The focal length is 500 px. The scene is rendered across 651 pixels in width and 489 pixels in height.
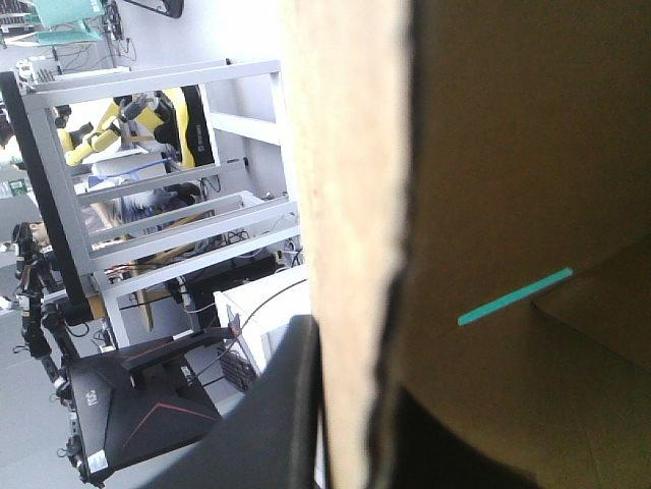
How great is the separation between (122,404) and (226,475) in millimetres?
1683

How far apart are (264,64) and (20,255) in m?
1.449

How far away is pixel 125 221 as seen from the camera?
3.488 m

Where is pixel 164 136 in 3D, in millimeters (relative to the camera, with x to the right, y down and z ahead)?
(-1113, -584, 3565)

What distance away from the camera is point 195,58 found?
3246 mm

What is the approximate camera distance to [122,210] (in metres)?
3.495

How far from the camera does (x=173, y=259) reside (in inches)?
88.00

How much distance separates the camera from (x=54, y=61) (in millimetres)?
5263

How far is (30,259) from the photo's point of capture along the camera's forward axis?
2.294 meters

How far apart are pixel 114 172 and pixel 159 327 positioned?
1.572m

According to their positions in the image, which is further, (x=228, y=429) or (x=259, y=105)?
(x=259, y=105)

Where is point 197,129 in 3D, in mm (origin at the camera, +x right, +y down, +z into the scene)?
(-835, -598, 3393)

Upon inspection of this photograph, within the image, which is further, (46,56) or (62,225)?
(46,56)

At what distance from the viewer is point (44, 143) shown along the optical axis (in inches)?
66.54

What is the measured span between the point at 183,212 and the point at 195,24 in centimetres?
117.1

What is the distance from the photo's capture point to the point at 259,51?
2.442 m

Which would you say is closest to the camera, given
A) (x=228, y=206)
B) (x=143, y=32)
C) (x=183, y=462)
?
(x=183, y=462)

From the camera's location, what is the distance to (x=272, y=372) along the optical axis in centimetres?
9.0

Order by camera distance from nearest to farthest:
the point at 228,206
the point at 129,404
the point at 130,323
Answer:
the point at 129,404 → the point at 130,323 → the point at 228,206

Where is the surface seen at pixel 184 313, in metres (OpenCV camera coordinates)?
(-0.664, 0.457, 2.439)

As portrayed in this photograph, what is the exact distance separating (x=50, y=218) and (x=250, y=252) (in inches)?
35.48

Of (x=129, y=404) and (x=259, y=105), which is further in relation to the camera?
(x=259, y=105)

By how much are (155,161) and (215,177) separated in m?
0.519
